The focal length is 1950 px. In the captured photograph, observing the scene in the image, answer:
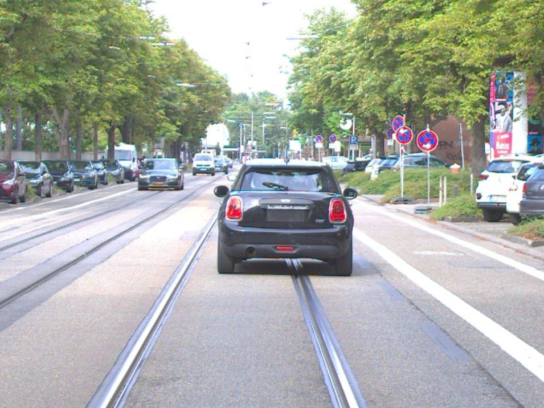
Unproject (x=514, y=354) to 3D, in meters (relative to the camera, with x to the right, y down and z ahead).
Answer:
(1.86, 1.14, 14.95)

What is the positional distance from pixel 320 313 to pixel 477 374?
15.0 ft

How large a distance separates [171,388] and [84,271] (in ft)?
36.7

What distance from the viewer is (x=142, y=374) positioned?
13221mm

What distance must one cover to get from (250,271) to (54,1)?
37011 mm

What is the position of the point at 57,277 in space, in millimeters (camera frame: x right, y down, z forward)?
(-2449, 840, 22367)

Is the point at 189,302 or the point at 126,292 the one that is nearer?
the point at 189,302

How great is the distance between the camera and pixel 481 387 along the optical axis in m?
12.8

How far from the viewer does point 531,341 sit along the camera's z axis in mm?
15873

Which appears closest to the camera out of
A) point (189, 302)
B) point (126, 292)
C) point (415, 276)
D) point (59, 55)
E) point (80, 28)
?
point (189, 302)

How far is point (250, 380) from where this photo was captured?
1282 cm

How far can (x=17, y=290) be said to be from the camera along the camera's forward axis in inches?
803

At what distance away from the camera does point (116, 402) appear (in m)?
11.6

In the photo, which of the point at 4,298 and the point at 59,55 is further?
the point at 59,55

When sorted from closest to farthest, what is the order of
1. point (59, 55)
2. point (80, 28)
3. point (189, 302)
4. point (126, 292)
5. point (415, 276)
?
point (189, 302) < point (126, 292) < point (415, 276) < point (80, 28) < point (59, 55)

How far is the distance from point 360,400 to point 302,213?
36.1 ft

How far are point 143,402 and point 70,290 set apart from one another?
879 centimetres

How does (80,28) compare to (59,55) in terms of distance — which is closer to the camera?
(80,28)

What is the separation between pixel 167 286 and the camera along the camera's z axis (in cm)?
2141

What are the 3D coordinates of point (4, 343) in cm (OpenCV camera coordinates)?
(-206, 106, 1506)

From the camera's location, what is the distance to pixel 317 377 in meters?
13.1

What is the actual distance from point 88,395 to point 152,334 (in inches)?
152

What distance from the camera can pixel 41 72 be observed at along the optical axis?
74278 mm
